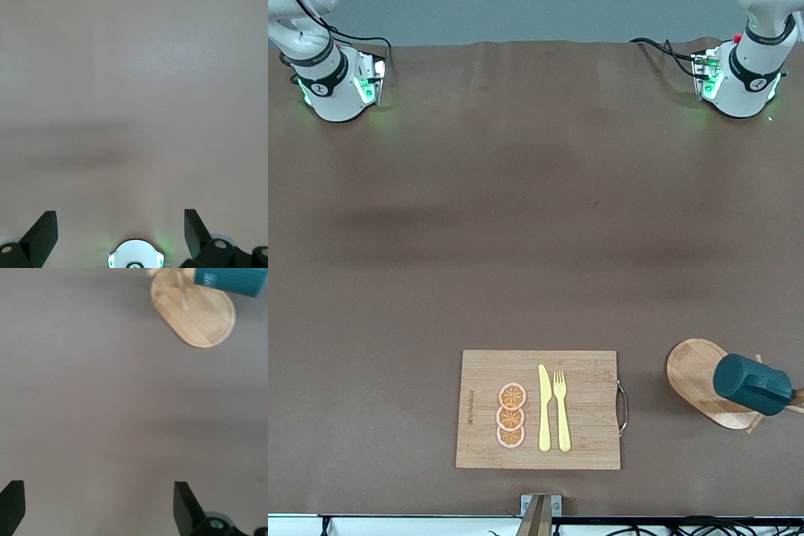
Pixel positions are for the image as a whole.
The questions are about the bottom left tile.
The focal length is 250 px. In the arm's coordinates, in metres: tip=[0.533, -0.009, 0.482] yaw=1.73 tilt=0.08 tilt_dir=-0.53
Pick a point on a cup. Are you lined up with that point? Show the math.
Cup: pixel (237, 268)
Where the gripper would land: (120, 396)
Offset right in the image ≈ 0.177 m
Offset up in the image ≈ 0.214 m
Image right, in the arm's axes = (cos(yaw), sin(yaw)) = (cos(1.73), sin(1.73)) = (-0.159, 0.987)
Image up, in the arm's axes = (-sin(yaw), cos(yaw)) = (-0.987, -0.159)
Move = offset right · image right + offset up · image up = 0.177 · (-0.159, 0.987) + 0.214 · (-0.987, -0.159) = (-0.239, 0.141) m
Goal = tip + move = (0.533, -0.009) + (-0.239, 0.141) = (0.294, 0.132) m
Length of the move = √((-0.239)² + 0.141²) = 0.277 m
Lined up (within 0.02 m)? 0.277 ≥ 0.02, so no
